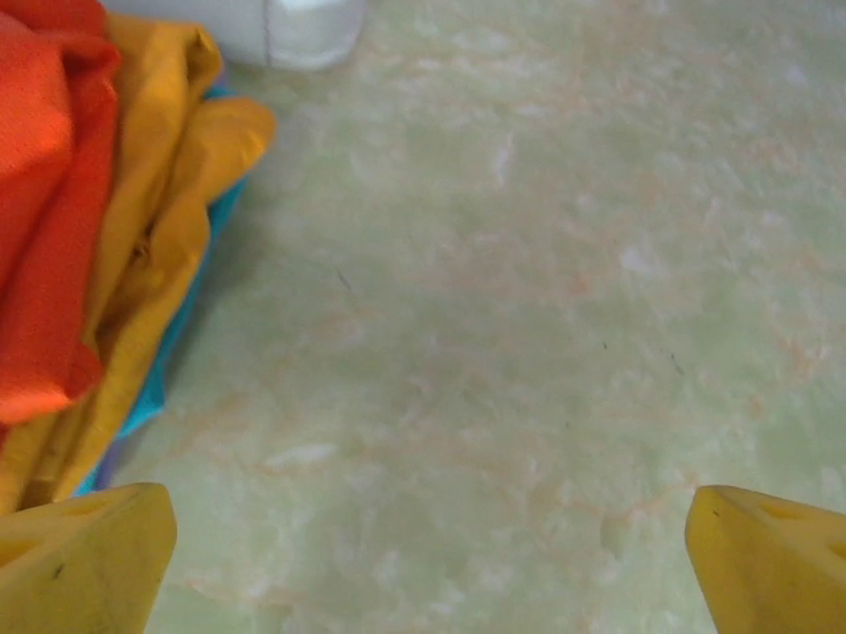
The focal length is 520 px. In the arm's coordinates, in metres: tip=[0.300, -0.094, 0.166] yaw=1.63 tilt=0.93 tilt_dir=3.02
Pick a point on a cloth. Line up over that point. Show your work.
Cloth: at (60, 62)
Going straight down, the gripper lands at: (351, 508)
Error right in the picture: about -0.117 m
Error up in the picture: about 0.137 m
Picture right, in the arm's axes = (cos(yaw), sin(yaw)) = (cos(1.63), sin(1.63)) = (-0.059, 0.998)
Picture up, in the arm's axes = (-sin(yaw), cos(yaw)) = (-0.998, -0.059)
Move = error right * picture right + error up * picture up = -0.117 * (-0.059, 0.998) + 0.137 * (-0.998, -0.059) = (-0.130, -0.125) m
New position = tip + move = (0.300, -0.094) + (-0.130, -0.125) = (0.170, -0.219) m
Length of the move = sqrt((-0.130)^2 + (-0.125)^2) = 0.180 m
Lined up already (within 0.02 m)? 0.180 >= 0.02, so no
